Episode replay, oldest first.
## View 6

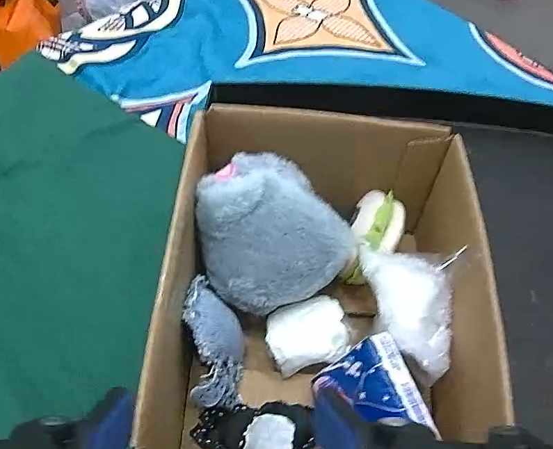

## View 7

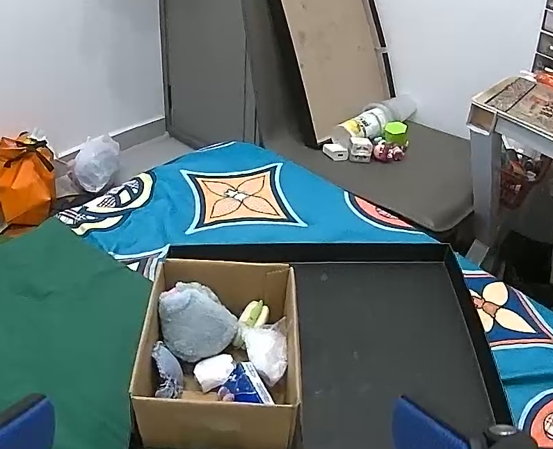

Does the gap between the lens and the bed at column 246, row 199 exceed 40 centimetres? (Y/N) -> Y
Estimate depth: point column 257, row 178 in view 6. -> 25.5 centimetres from the camera.
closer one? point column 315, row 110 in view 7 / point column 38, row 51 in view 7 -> Point column 315, row 110 in view 7 sits closer.
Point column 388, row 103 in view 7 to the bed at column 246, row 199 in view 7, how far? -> It's about 49.6 centimetres.
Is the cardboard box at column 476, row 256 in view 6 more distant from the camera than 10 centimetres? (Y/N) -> Y
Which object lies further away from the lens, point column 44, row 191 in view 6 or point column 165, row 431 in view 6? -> Point column 44, row 191 in view 6 is further.
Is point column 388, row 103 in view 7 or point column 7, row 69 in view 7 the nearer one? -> Pretty sure it's point column 388, row 103 in view 7.
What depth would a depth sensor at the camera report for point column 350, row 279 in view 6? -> Roughly 29.0 centimetres.
